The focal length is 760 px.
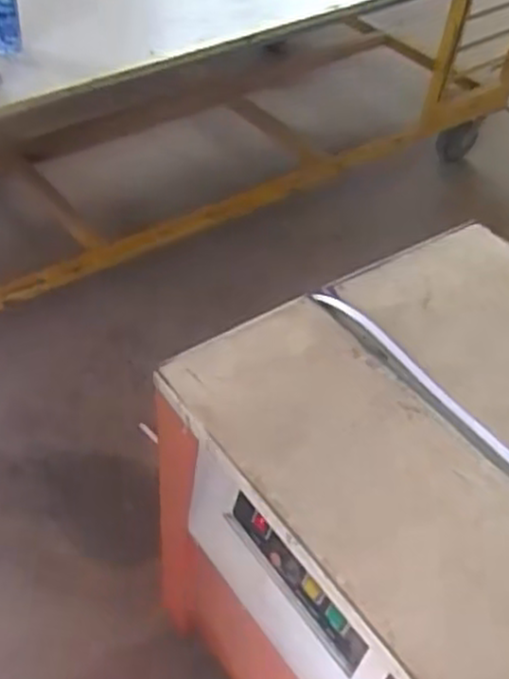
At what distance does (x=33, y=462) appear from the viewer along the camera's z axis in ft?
5.194

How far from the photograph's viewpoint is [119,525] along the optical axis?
4.785 ft

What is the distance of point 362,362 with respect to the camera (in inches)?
37.59

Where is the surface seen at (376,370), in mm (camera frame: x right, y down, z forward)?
(148, 39, 948)

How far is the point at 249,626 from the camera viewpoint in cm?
130.3

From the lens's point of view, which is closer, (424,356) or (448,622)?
(448,622)

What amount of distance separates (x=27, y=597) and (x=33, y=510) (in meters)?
0.178

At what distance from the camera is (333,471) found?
868mm

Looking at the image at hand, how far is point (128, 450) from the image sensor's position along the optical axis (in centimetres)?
176.4

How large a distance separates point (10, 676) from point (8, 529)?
0.957ft

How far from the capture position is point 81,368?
180.1 centimetres

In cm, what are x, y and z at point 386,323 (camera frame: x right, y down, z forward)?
(17.2, -1.8, 102.5)

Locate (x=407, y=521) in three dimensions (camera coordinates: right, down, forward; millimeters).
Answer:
(165, 198, 827)

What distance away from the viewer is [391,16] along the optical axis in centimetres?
261.6

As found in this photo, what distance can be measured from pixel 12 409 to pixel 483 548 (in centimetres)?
120.8

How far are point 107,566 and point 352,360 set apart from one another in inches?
29.56

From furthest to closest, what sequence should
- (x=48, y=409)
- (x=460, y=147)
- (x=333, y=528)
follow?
(x=460, y=147) > (x=48, y=409) > (x=333, y=528)

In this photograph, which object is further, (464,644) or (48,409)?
(48,409)

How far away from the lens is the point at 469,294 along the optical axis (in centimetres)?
105.8

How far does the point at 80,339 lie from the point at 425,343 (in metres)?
1.023

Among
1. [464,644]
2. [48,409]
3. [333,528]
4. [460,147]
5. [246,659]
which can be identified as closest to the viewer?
[464,644]

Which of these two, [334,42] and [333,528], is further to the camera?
[334,42]

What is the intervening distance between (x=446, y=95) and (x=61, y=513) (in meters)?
1.726
